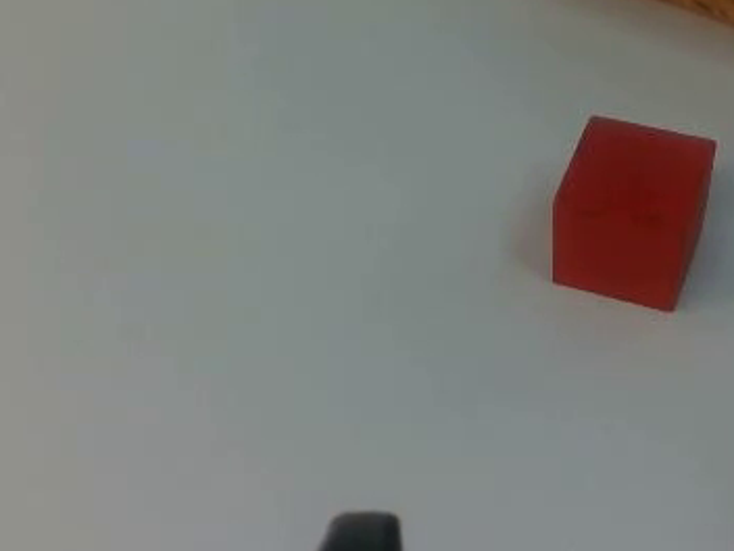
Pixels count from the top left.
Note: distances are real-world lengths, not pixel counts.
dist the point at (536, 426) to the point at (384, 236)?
11.1 cm
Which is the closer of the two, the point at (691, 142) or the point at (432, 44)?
the point at (691, 142)
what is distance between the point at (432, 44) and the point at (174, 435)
23.2 cm
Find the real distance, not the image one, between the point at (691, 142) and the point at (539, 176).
8.2 cm
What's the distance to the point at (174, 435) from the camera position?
47.6 cm
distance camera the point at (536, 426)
46.2 cm
